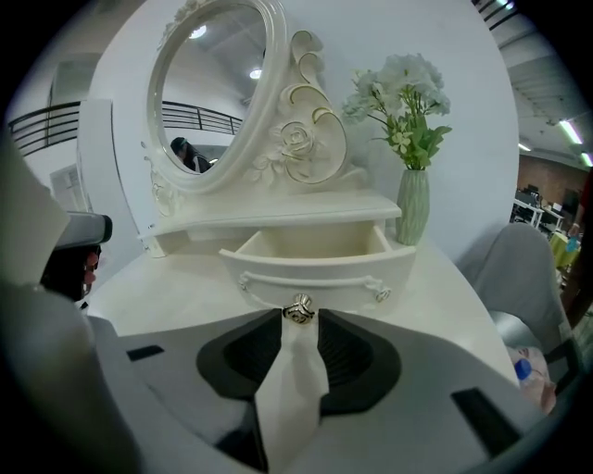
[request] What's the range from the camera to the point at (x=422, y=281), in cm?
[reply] 14.6 cm
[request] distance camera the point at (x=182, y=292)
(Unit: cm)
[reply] 20.9 cm
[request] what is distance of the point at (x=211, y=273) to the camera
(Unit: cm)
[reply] 24.8 cm
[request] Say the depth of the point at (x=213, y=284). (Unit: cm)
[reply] 21.8 cm
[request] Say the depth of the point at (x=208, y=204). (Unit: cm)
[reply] 33.3 cm
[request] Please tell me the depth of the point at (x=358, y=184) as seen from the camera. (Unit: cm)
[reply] 22.8 cm
